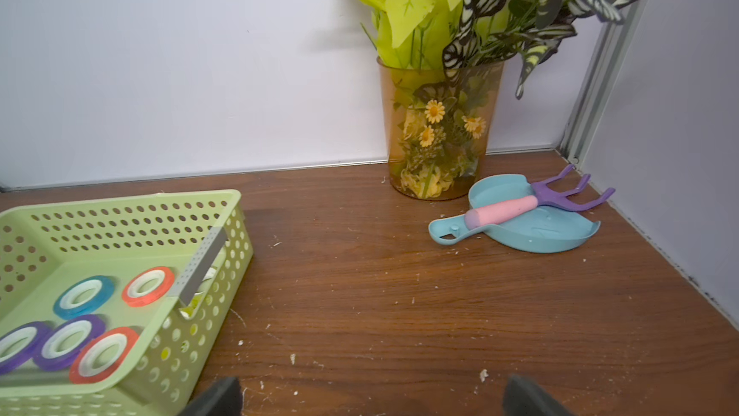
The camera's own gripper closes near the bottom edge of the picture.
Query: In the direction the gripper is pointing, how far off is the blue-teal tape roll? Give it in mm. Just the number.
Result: 213
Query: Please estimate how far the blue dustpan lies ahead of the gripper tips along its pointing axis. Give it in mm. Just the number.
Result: 259
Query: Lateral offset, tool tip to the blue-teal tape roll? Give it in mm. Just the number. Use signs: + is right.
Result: -337
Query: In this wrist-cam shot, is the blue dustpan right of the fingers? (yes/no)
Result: Yes
